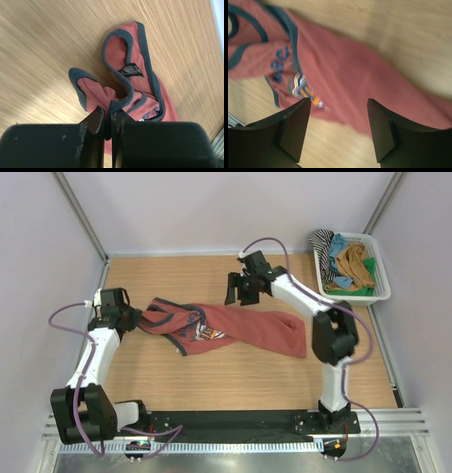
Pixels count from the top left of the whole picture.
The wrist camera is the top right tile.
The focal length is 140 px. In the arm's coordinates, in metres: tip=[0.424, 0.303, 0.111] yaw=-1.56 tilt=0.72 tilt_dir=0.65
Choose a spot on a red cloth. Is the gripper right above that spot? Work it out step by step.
Red cloth: pixel (347, 70)
Going straight down, the gripper lands at: (362, 81)
Offset right in the image ≈ -0.026 m
Offset up in the image ≈ 0.015 m
Image right, in the arm's axes = (cos(yaw), sin(yaw)) = (cos(-1.56), sin(-1.56)) = (0.011, -1.000)
Image up, in the arm's axes = (-sin(yaw), cos(yaw)) = (1.000, 0.011)
Move = offset right × image right + offset up × image up = -0.026 × (0.011, -1.000) + 0.015 × (1.000, 0.011) = (0.015, 0.026) m
Goal = tip + move = (0.424, 0.303) + (0.015, 0.026) = (0.439, 0.329) m
Length of the move = √(0.015² + 0.026²) = 0.030 m
Lined up (within 0.02 m)? 0.030 ≥ 0.02, so no
